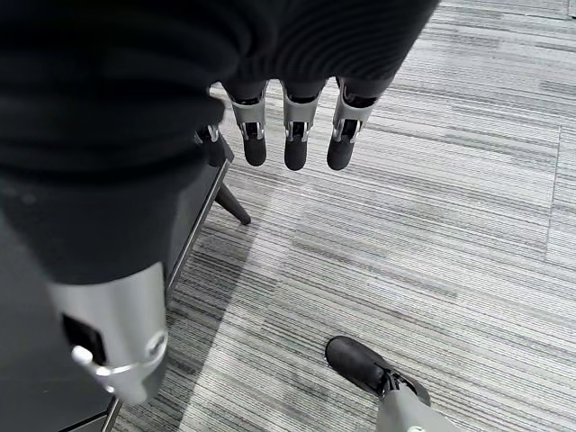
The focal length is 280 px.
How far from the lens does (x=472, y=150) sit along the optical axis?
625 millimetres

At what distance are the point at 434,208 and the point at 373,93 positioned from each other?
1.929ft

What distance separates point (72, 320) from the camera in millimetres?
66

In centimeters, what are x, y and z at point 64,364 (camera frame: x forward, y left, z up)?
(27.9, 20.6, -13.2)

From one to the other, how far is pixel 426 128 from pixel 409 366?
51.6cm

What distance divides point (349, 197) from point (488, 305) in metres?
0.330

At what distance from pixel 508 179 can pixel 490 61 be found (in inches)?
12.43

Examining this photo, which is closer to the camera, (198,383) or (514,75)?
(198,383)

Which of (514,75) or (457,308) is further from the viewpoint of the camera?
(514,75)

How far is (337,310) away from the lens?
572 millimetres

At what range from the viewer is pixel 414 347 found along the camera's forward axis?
1.729ft

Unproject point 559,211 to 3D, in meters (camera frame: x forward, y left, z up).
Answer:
(0.555, -0.557, 0.034)

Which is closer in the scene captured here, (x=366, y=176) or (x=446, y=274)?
(x=446, y=274)

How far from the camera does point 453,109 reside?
2.182ft

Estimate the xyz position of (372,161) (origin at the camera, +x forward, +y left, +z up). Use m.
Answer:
(0.662, -0.227, 0.157)

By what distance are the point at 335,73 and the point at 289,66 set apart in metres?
0.013

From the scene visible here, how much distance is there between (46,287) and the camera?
24.1 cm

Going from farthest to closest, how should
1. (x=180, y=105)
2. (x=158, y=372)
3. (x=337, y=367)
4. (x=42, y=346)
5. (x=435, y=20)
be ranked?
(x=435, y=20), (x=337, y=367), (x=42, y=346), (x=158, y=372), (x=180, y=105)

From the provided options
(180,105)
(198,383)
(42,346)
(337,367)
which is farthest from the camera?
(198,383)

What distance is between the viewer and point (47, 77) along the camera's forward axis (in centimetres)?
4.4

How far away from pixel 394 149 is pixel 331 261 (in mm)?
302

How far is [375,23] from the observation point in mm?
66

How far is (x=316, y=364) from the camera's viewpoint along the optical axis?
21.63 inches
